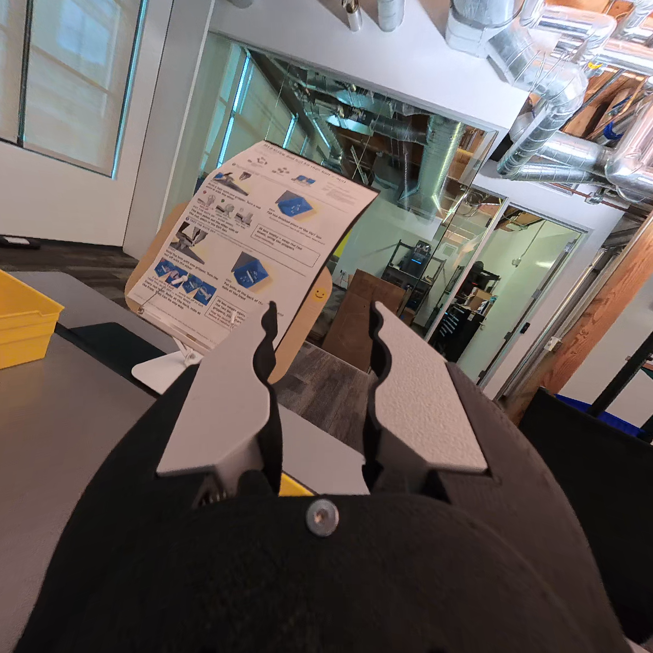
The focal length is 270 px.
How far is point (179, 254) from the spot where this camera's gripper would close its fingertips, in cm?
44.4

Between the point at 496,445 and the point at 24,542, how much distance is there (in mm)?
433

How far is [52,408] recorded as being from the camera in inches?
15.70

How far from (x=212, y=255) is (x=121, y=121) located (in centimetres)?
338.9

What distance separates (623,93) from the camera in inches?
99.02

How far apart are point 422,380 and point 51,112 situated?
358.2cm

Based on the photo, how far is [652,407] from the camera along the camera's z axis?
3.665m

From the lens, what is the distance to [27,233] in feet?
7.803

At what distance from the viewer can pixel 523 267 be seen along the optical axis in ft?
13.440

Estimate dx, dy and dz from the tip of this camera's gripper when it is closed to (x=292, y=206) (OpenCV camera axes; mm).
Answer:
(-59, -202, 338)

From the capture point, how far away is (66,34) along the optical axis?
211.3 centimetres

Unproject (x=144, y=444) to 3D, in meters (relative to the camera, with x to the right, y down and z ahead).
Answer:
(-0.045, 0.029, 0.067)

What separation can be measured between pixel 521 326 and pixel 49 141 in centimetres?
525.6

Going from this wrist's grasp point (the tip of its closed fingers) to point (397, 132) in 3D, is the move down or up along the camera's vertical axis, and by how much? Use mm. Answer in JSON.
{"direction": "up", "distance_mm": 2694}

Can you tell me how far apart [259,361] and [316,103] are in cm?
486.2

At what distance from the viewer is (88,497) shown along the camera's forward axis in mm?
57

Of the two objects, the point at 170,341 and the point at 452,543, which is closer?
the point at 452,543

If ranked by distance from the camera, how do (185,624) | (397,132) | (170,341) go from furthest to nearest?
(397,132)
(170,341)
(185,624)

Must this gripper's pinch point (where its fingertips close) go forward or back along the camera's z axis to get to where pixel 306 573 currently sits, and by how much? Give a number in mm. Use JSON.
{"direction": "back", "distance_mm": 110}

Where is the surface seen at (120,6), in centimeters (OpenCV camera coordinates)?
(-173.3, -268.9, 230.5)

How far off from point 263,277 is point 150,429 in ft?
1.359

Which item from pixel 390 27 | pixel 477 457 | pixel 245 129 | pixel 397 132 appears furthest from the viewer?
pixel 245 129

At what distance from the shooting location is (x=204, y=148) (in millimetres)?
3169

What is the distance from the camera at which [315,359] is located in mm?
2718

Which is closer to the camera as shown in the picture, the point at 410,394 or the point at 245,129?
the point at 410,394

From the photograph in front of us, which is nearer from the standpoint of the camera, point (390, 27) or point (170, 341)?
point (170, 341)

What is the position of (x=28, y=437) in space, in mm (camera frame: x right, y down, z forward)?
(-383, 142, 353)
